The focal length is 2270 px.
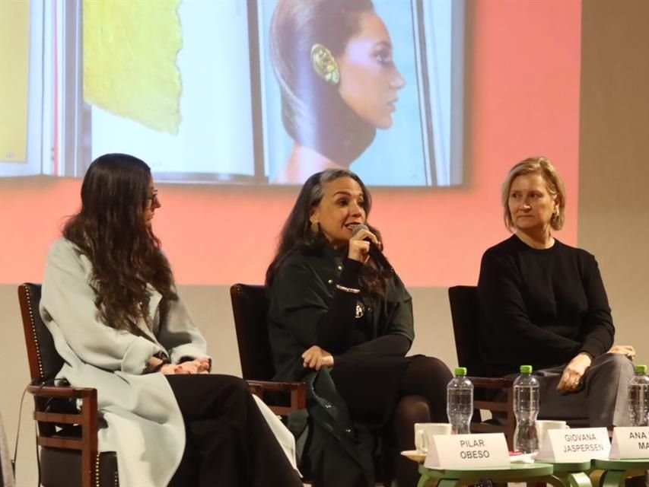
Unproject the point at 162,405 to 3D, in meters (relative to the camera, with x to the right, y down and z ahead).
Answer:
(-0.42, 0.42, 5.90)

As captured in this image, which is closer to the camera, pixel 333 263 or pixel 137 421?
pixel 137 421

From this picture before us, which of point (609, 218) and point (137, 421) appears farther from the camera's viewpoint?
point (609, 218)

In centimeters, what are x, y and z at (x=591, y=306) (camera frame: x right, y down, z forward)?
(92, 22, 780)

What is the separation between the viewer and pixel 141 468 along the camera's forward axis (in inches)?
224

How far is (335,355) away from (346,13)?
101 inches

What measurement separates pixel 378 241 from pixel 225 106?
1.97m

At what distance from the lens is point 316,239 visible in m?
7.31

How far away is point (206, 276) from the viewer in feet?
30.1

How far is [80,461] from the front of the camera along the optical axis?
5790 mm

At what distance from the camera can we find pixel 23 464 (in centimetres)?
898

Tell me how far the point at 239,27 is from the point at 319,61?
1.21 ft

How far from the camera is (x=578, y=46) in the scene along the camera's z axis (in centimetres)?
987

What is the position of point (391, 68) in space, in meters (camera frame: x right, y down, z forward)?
(0.27, -0.71, 9.25)

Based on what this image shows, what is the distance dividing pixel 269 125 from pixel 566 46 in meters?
1.53

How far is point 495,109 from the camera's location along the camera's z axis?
963 cm

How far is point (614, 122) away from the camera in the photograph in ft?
32.7

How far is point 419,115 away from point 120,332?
10.9 feet

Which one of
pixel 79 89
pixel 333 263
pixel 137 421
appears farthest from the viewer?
pixel 79 89

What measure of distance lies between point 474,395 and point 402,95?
2142 mm

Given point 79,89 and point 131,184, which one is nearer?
point 131,184

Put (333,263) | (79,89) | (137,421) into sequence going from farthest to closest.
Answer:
(79,89) → (333,263) → (137,421)

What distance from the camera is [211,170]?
896 centimetres
